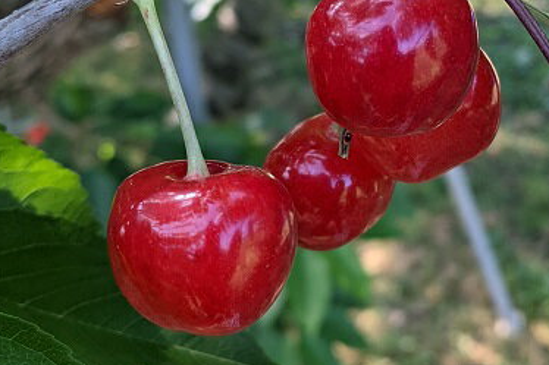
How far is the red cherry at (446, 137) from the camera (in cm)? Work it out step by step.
Opposite edges: (378, 167), (498, 79)
True size ≈ 2.2 cm
Size in the image = √((498 − 378)² + (167 − 79)²) = 149 px
Focal length ≈ 990 px
Distance = focal length × true size / size in the image = 990 × 2.2 / 149 = 14.6 cm
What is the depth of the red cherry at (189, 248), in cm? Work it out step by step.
Opposite edges: (106, 248), (296, 248)
True size ≈ 2.4 cm
Size in the image = 296 − 106 = 190 px
Distance = focal length × true size / size in the image = 990 × 2.4 / 190 = 12.5 cm
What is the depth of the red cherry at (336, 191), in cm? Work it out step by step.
Opposite edges: (287, 134), (367, 232)
True size ≈ 2.0 cm
Size in the image = √((367 − 287)² + (232 − 134)²) = 127 px
Distance = focal length × true size / size in the image = 990 × 2.0 / 127 = 15.6 cm
